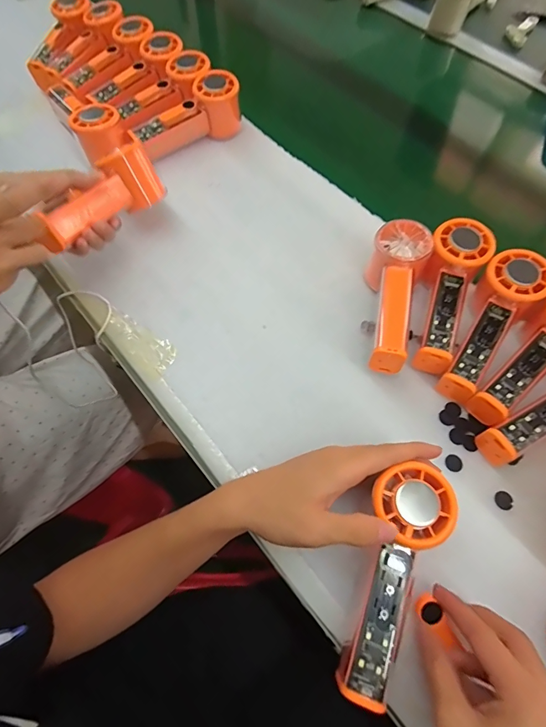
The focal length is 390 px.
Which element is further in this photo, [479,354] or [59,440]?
[59,440]

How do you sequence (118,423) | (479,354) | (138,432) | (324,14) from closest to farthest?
(479,354) → (118,423) → (138,432) → (324,14)

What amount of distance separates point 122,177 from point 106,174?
1.6cm

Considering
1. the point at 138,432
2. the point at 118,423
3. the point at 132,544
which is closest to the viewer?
the point at 132,544

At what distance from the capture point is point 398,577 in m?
0.273

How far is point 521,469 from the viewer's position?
1.138ft

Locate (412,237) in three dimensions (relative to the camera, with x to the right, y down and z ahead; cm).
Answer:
(13.9, -12.6, 39.2)

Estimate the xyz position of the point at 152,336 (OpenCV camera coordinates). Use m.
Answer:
(-0.121, -0.027, 0.395)

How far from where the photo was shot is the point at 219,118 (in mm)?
513

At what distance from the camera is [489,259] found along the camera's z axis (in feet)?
1.241

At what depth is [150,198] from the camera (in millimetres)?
422

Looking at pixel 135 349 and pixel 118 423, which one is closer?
pixel 135 349

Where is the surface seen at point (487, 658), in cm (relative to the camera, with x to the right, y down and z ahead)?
(12.8, 17.7, 23.5)

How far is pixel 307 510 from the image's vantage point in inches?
10.28

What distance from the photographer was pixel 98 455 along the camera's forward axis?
60.0 cm

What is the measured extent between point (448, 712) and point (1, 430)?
510 millimetres

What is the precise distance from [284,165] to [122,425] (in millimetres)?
450

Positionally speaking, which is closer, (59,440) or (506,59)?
(59,440)

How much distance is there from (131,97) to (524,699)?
27.42 inches

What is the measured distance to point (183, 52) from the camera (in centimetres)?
51.7

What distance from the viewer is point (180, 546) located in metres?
0.296

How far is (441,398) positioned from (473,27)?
0.756m

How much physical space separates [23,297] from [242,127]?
42.0 centimetres
